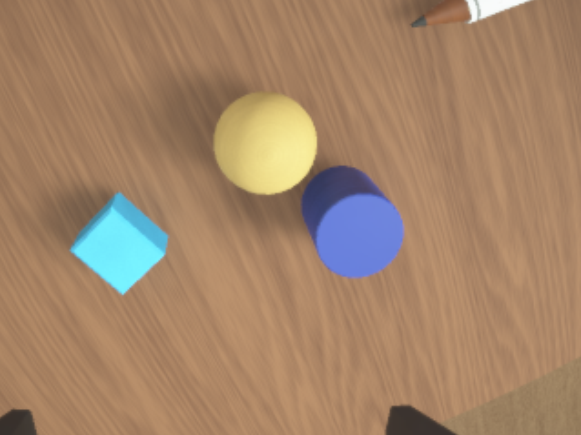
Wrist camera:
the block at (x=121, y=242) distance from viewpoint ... 21.7 cm.
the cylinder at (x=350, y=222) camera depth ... 20.9 cm.
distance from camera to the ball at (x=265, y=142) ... 19.3 cm.
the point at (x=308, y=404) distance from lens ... 28.8 cm.
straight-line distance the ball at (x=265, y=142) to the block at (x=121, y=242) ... 7.4 cm.
